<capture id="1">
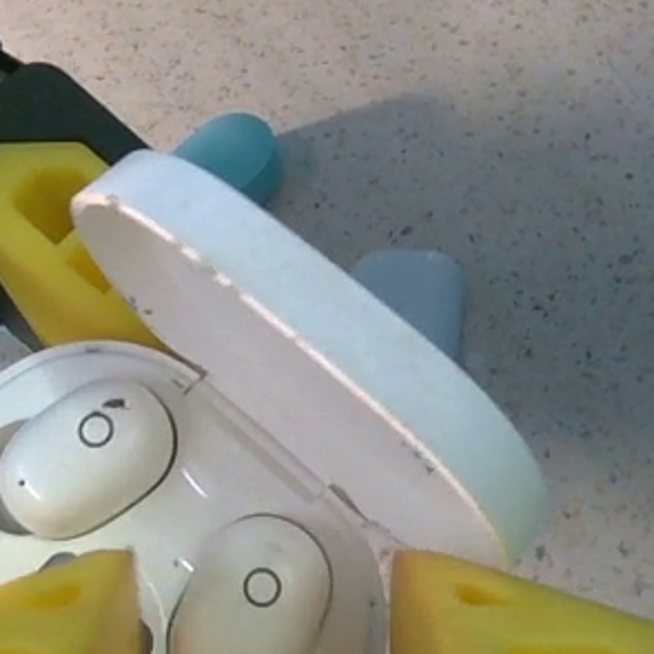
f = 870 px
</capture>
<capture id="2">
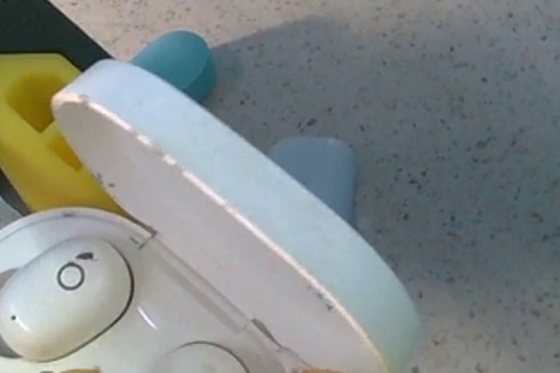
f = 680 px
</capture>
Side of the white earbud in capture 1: left.
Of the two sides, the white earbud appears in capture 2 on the left.
